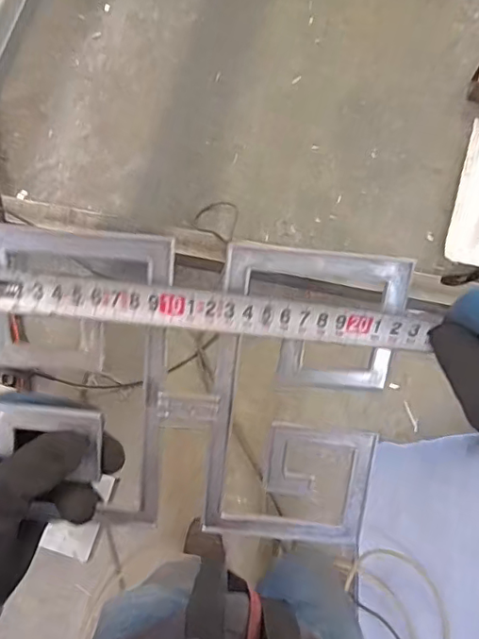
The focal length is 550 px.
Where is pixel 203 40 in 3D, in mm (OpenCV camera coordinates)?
(-119, -876, 1819)

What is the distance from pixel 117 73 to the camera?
1.78 m

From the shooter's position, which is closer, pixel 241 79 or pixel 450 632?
pixel 450 632

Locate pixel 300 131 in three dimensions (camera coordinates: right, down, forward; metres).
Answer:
(0.181, -0.562, 1.731)

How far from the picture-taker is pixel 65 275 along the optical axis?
284 mm

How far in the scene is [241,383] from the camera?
144.9 cm

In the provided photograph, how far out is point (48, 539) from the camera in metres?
0.88

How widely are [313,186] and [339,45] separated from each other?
48.9 centimetres

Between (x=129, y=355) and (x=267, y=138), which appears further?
(x=267, y=138)

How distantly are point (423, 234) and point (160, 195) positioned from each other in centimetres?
77.4

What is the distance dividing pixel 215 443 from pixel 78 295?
0.370ft

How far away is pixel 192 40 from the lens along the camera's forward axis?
181.9 centimetres

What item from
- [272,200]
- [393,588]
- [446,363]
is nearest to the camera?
[446,363]

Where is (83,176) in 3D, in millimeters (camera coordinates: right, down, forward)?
(-470, -422, 1660)

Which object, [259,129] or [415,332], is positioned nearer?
[415,332]

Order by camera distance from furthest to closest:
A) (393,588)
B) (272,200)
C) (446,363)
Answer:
1. (272,200)
2. (393,588)
3. (446,363)

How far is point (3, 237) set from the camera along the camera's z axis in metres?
0.28

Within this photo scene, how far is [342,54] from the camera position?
1.81 m

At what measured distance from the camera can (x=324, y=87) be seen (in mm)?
1779

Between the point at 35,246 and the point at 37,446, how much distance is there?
0.11 m

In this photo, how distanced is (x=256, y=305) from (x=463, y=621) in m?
1.41

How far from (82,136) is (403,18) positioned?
3.580ft

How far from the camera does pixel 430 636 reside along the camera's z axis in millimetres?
1305
